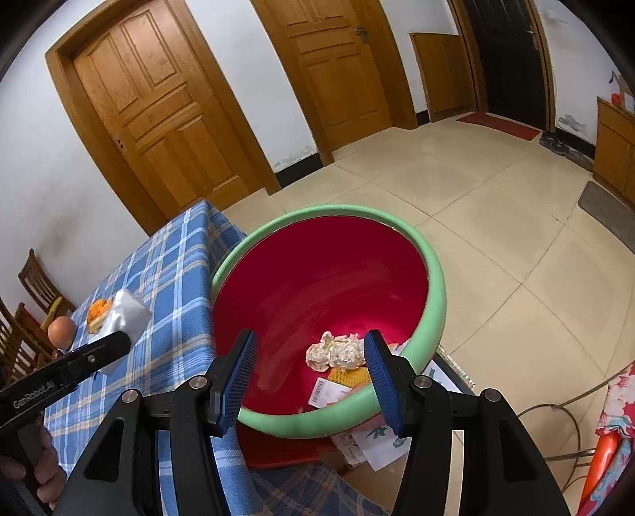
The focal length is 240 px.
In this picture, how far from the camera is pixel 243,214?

~1582mm

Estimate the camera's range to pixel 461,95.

~1611mm

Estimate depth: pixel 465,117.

~1662mm

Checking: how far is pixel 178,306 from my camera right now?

~227mm

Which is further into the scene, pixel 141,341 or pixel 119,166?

pixel 119,166

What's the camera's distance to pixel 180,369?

~171mm

